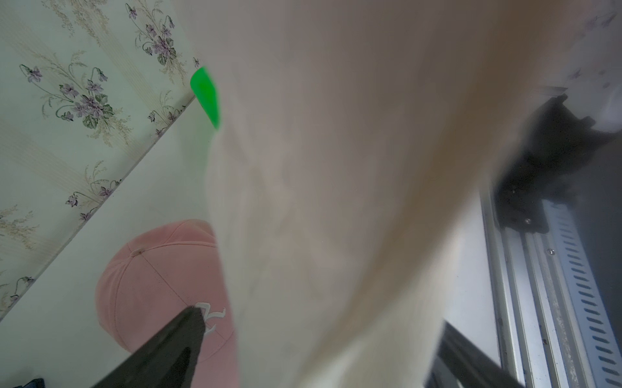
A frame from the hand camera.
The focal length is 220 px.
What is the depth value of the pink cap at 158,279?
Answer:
I'd estimate 0.247 m.
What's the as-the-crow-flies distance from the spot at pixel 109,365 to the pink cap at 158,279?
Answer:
About 0.176 m apart.
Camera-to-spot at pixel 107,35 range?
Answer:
Depth: 0.423 m.
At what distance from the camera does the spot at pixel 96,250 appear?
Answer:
Roughly 0.386 m from the viewpoint.
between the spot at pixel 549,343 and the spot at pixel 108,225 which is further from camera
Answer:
I think the spot at pixel 108,225.
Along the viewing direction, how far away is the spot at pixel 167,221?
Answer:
The depth is 0.410 m.
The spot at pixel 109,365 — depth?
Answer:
0.299 m.
